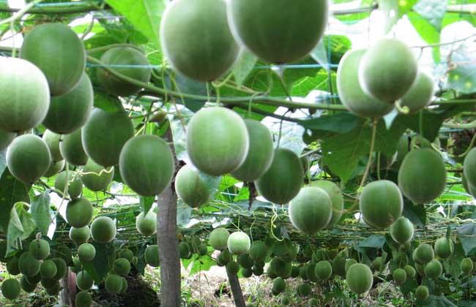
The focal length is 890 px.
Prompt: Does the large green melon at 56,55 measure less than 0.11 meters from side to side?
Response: yes

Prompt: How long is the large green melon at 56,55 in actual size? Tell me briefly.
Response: Best guess, 0.08 meters.

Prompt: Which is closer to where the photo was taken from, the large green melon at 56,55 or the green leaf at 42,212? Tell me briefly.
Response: The large green melon, it seems.

